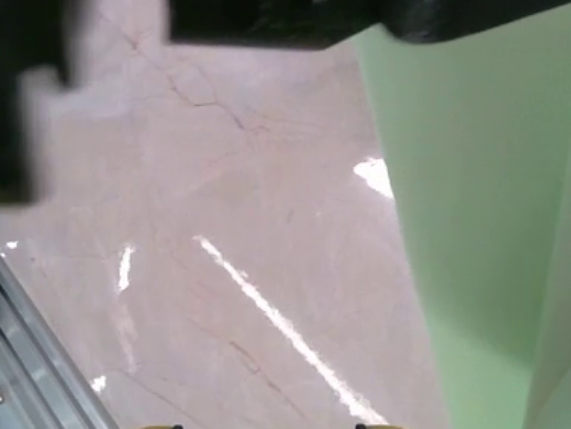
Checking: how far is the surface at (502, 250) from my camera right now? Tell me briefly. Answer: The surface at (502, 250) sits 4.6 inches from the camera.
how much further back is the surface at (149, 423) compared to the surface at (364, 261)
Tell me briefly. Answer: The surface at (149, 423) is farther from the camera than the surface at (364, 261) by 3.4 inches.
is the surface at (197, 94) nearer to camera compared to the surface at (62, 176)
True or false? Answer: true
